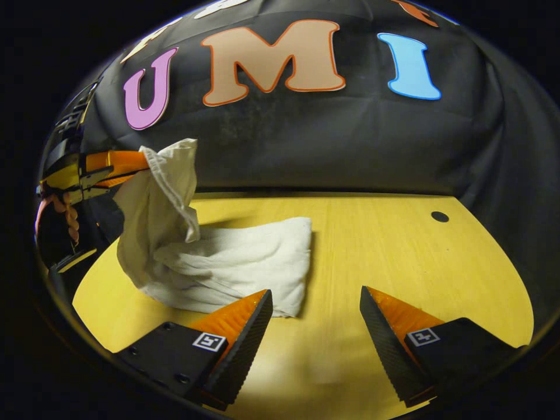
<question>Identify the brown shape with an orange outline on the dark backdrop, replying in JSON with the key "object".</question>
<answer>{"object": "letter M"}</answer>
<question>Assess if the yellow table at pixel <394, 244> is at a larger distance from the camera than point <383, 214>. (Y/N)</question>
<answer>N.</answer>
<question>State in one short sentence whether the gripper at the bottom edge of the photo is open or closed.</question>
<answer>The gripper is open.</answer>
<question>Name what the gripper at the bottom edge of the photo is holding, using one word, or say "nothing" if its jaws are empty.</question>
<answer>Nothing</answer>
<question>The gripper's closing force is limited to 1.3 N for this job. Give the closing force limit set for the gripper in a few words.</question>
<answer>1.3 N</answer>
